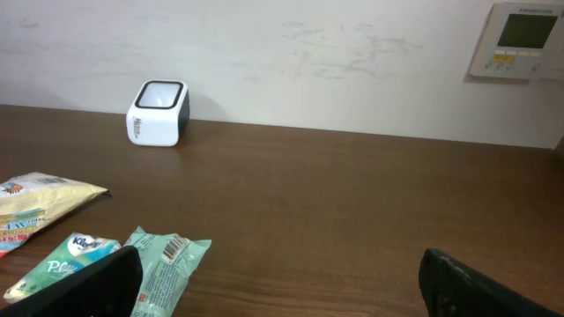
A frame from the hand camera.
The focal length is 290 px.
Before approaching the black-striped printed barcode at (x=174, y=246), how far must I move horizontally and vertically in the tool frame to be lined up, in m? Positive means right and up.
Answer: -0.098, -0.116
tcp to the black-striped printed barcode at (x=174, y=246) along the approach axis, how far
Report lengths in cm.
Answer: 13.5
